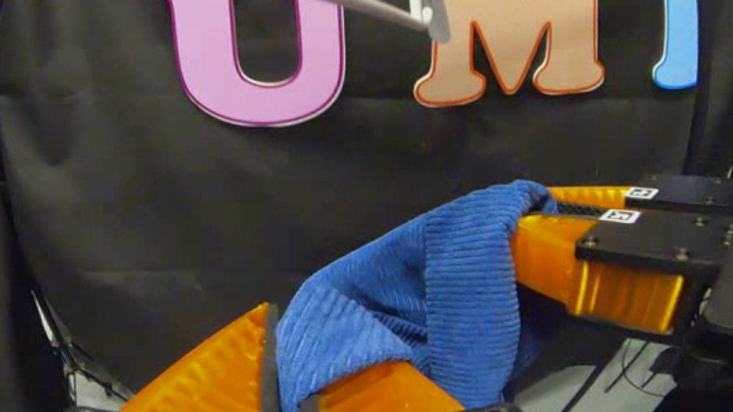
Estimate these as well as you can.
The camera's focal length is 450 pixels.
Prompt: Estimate how far from the lens the surface at (658, 74) is. Use a full sentence.
Response: The image puts the surface at (658, 74) at a depth of 64.0 cm.

Prompt: Depth to the surface at (210, 138), please. Use a full sentence.
Response: From the viewpoint of this photo, the surface at (210, 138) is 63.5 cm away.

Prompt: What's the camera depth reading for the surface at (66, 60)? Use a full sentence.
Response: The surface at (66, 60) lies at roughly 56.6 cm from the camera.

Prompt: I'm wondering how far the surface at (250, 166) is from the surface at (574, 104). Use a full sentence.
Response: The distance separating the surface at (574, 104) and the surface at (250, 166) is roughly 53.3 cm.

Prompt: Tell me the distance from the camera to the surface at (574, 104). Use a full sentence.
Response: The camera sees the surface at (574, 104) at a depth of 64.1 cm.

Prompt: Compute the depth of the surface at (351, 112) in camera coordinates. Use a full sentence.
Response: The range from the camera to the surface at (351, 112) is 62.5 cm.

Prompt: Find the real distance, not the image one, between the surface at (210, 138) and the surface at (351, 112). Reply in plain English.
Response: Straight-line distance, the surface at (210, 138) to the surface at (351, 112): 22.3 cm.

Prompt: The surface at (66, 60) from the surface at (588, 108), distance? Use a full sentence.
Response: The 3D distance between the surface at (66, 60) and the surface at (588, 108) comes to 88.2 cm.

